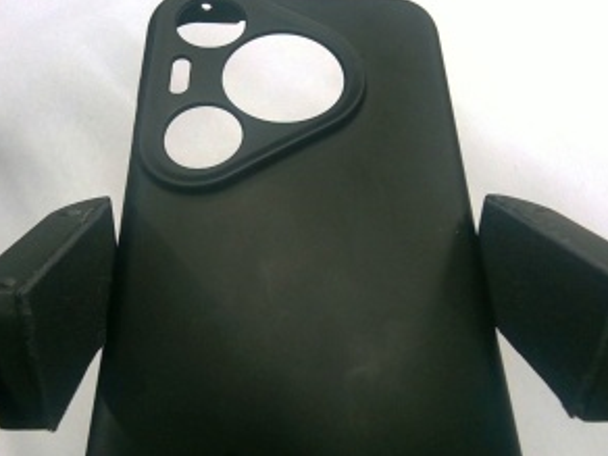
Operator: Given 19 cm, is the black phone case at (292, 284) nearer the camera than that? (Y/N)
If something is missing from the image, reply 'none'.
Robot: Y
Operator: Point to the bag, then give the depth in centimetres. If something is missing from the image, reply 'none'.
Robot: none
